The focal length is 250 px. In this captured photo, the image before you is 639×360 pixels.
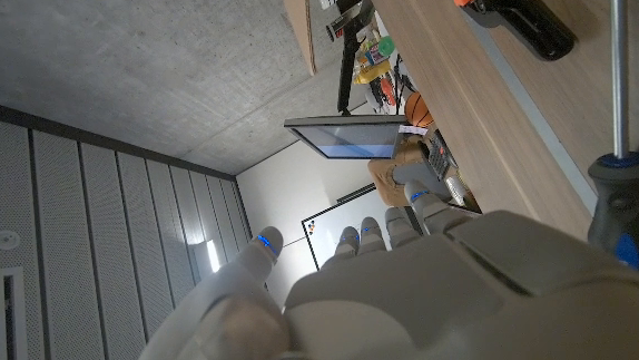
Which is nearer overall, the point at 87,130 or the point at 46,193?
the point at 46,193

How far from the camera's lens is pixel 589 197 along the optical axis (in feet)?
0.725

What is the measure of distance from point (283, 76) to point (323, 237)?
3.948 feet

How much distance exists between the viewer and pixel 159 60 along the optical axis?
1238 mm

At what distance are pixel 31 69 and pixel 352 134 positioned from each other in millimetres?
1400

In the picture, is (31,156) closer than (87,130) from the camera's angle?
Yes

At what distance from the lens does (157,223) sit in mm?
1599

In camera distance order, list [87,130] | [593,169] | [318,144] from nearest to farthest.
[593,169]
[318,144]
[87,130]

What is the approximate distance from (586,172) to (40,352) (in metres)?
1.586

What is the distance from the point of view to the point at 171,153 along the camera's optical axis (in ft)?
6.408

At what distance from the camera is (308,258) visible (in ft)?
7.603

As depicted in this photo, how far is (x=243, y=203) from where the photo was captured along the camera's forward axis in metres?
2.628

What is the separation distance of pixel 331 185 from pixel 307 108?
2.264 ft

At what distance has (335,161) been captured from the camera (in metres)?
2.421

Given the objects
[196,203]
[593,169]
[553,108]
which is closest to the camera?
[593,169]

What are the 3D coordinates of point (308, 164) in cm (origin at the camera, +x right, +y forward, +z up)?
(-11.2, 249.9, 14.0)

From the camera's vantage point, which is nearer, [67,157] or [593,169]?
[593,169]

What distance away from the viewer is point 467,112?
370mm

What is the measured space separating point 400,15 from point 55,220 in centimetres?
159.2

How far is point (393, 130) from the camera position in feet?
2.606

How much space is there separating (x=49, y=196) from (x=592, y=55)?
1.752 metres

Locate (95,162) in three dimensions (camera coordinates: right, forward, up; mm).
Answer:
(-1312, 1385, 94)

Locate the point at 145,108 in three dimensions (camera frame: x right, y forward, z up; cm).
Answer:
(-105.8, 146.3, 39.5)
